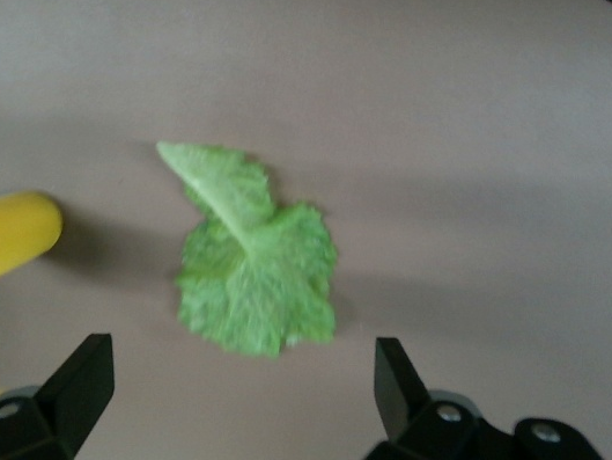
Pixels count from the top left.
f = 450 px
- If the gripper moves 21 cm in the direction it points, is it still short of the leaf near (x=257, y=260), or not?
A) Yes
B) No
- B
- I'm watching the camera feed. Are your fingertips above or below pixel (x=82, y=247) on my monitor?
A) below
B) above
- A
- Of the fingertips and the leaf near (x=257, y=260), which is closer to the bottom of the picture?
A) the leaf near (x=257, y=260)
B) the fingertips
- B
